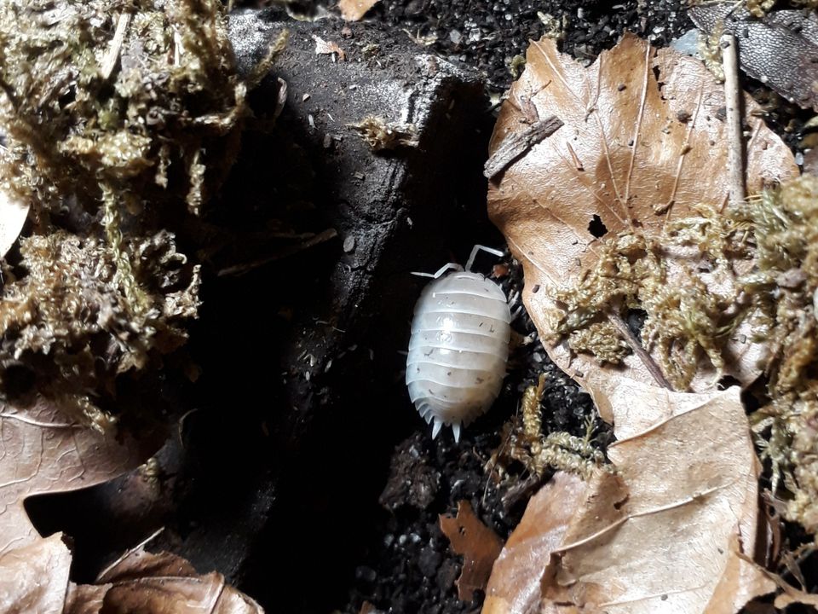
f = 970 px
true distance the dry brown leaf at (619,173) to the decaying wood at (520,145): 11 mm.
the small twig at (733,118) camera depth: 94 mm.
depth of the decaying wood at (520,145): 101 mm.
the moss clump at (659,296) observed depth: 94 mm.
depth to the point at (261,354): 99 mm.
sensor-to-dry brown leaf at (619,173) distance: 98 mm.
distance camera to the point at (388,473): 105 mm.
distance camera to the point at (187,280): 90 mm.
